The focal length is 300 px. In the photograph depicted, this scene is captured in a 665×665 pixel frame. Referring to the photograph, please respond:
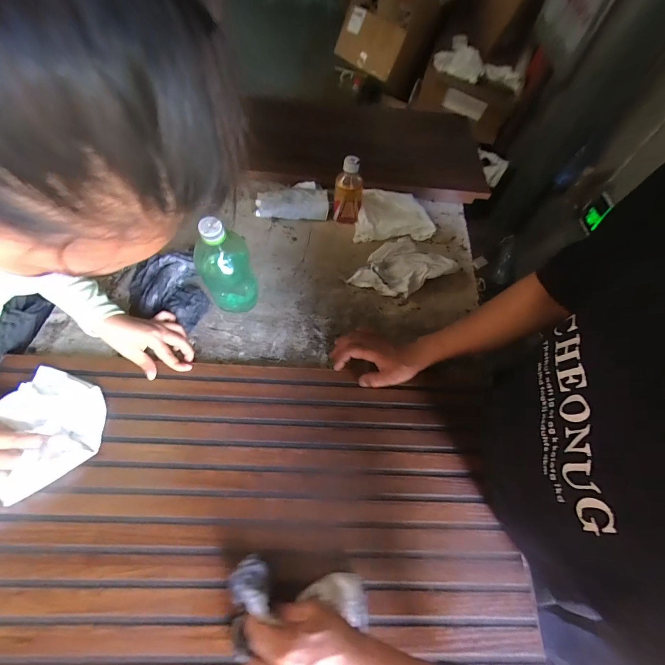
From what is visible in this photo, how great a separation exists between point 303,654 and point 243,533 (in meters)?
0.142

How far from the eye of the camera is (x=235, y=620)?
343mm

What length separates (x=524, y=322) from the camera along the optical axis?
1.360 ft

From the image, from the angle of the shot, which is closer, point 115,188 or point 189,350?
point 115,188

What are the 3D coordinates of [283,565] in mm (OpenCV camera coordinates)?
(-61, 290, 375)

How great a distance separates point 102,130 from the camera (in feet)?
0.450

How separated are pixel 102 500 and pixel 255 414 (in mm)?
216

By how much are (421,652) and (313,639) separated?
0.491 feet

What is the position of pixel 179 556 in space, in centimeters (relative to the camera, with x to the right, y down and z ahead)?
(-18.8, 27.6, 37.0)

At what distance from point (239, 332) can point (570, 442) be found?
475 millimetres

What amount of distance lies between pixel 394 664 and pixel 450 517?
17.6 cm

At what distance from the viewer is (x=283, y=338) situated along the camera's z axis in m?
0.541

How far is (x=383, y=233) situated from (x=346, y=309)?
22.2 centimetres

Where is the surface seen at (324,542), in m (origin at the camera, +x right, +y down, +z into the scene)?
(-0.010, 0.271, 0.389)

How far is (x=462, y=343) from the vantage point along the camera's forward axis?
44.9 cm

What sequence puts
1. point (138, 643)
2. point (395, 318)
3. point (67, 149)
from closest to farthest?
point (67, 149)
point (138, 643)
point (395, 318)

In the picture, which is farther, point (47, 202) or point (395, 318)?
point (395, 318)

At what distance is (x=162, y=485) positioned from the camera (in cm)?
40.2

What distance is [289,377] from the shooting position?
0.490 metres

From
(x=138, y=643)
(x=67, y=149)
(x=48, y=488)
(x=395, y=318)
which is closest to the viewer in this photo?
(x=67, y=149)

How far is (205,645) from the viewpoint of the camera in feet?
1.091

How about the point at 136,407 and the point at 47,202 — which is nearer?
the point at 47,202

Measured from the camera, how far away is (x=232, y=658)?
0.325 m
